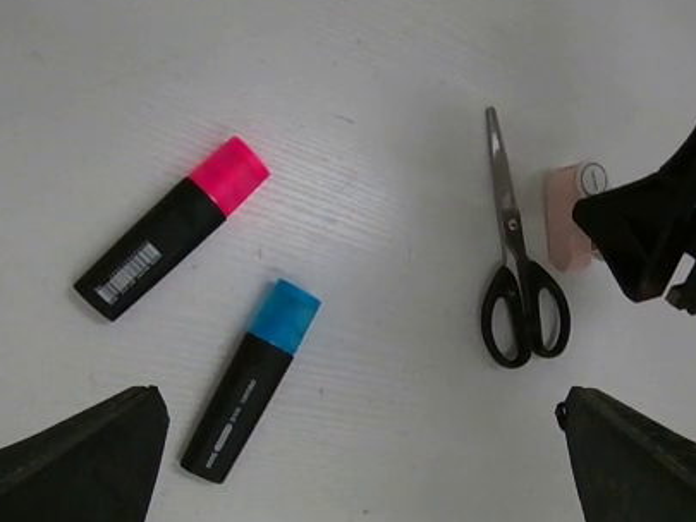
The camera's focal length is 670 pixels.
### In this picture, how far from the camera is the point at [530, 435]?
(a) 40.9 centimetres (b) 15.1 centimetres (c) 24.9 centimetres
a

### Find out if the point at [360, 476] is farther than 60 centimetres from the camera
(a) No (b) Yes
a

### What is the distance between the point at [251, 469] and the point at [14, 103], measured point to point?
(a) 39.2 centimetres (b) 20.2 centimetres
b

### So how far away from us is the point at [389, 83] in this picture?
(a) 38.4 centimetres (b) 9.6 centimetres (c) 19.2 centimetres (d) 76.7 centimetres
a

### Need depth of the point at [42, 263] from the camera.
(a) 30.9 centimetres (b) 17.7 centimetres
a

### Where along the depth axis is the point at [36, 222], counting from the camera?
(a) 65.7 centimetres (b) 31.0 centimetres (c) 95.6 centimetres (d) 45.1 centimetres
b

